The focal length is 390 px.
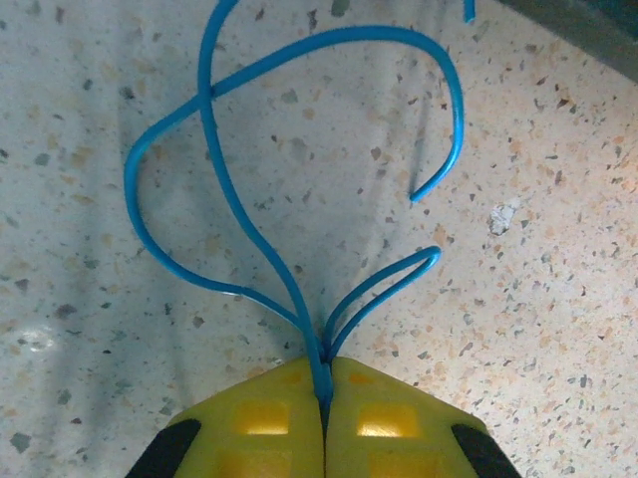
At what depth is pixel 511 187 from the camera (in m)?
0.097

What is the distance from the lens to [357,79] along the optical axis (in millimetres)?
78

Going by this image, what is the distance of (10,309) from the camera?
6.9cm

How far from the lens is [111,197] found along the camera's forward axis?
2.72 inches

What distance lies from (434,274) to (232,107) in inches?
2.40

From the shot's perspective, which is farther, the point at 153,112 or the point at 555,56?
the point at 555,56

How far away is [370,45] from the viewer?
77 mm

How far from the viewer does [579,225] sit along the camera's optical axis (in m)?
0.108

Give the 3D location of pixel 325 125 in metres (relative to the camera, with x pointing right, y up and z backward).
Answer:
(0.001, 0.023, -0.078)

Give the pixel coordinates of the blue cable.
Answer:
(207, 95)

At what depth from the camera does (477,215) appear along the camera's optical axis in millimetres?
96

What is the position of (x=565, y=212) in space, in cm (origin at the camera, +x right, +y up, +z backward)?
(6.8, 0.7, -10.5)

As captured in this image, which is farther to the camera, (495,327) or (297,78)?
(495,327)

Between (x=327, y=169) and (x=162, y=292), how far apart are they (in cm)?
4.1

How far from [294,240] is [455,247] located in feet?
0.136

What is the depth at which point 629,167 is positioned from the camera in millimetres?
108

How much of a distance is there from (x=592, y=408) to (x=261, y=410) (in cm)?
12.6
